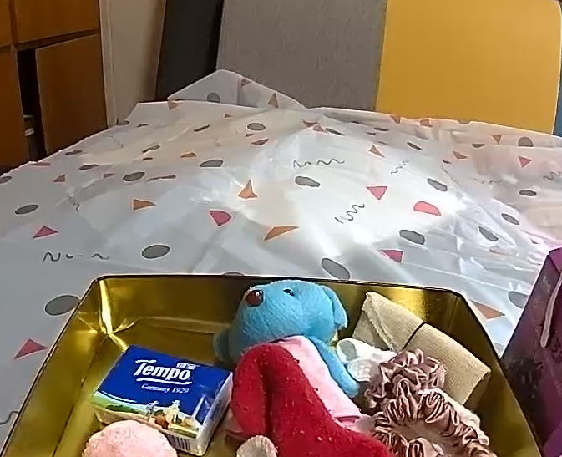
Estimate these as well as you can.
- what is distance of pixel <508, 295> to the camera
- 18.7 in.
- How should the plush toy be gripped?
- Gently, around its soft body
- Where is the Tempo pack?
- It is in the gold tin, next to the blue plush toy.
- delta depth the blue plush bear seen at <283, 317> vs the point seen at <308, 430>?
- 2.9 in.
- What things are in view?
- Plush toy, tissue pack, scrunchie, beige cloth, gold tin, patterned sheet
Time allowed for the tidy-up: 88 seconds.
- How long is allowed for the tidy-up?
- 88 seconds
